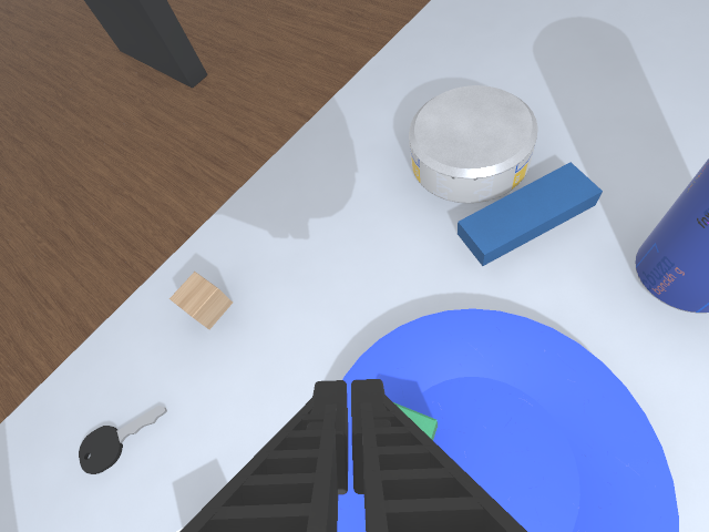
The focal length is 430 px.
Roughly how far is the block located at (202, 300) from the spot at (307, 264) in the actual scene?
7.4 centimetres

The can located at (472, 143) — depth?
28.2 centimetres

Estimate depth: the plate located at (524, 422).
22.6 centimetres

What's the depth of the key located at (111, 442) in this frame?
26.1 centimetres

I'd like the distance from the camera to the block located at (202, 300).
27.4 centimetres

Compute the depth of the spot at (218, 314) in camera coordinates.
29.0 centimetres

Tell me the distance from the camera to the spot at (307, 264).
30.2 centimetres

